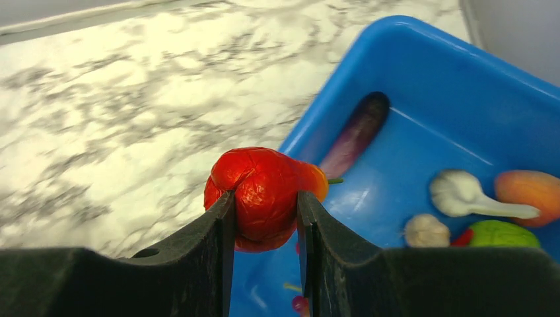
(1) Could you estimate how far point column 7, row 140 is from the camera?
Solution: About 46.9 cm
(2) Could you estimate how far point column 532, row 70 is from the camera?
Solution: About 37.2 cm
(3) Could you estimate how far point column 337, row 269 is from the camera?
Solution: About 5.5 cm
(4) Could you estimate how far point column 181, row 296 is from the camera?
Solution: About 6.0 cm
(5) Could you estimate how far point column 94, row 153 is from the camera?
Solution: About 44.3 cm
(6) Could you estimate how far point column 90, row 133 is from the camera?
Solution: About 45.1 cm
